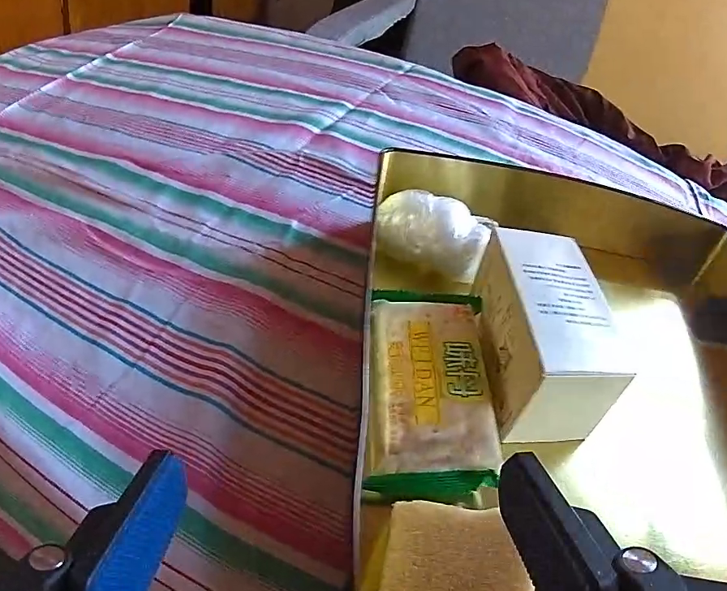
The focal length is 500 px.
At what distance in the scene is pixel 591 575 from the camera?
0.067 m

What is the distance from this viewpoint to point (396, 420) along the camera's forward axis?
202mm

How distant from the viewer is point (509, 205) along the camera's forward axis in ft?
1.039

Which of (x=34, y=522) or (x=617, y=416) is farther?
(x=617, y=416)

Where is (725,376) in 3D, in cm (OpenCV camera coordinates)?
(24.7, 5.1, 27.1)

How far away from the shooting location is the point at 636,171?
45.0 cm

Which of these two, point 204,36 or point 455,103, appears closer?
point 455,103

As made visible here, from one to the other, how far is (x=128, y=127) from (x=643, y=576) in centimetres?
44.5

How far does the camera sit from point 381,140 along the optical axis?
0.401 meters

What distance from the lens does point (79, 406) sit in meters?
0.203

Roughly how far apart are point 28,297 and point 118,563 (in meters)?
0.232

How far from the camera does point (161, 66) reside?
479 mm

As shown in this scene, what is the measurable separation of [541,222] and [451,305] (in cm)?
12.1

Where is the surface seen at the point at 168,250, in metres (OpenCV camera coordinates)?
(-0.117, -0.028, 0.284)

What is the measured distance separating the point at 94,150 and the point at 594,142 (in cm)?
48.2

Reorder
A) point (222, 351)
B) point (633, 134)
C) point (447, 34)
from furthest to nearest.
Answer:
point (447, 34)
point (633, 134)
point (222, 351)

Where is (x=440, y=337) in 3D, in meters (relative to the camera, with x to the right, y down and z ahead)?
(0.037, 0.020, 0.235)

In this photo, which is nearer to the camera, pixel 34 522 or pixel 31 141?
pixel 34 522

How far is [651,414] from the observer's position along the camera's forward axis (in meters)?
0.244

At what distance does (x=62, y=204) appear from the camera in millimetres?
302

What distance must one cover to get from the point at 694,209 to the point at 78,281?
53.9cm

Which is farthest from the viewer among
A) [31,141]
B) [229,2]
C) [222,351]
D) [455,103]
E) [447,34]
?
[229,2]

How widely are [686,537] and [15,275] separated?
1.336 ft
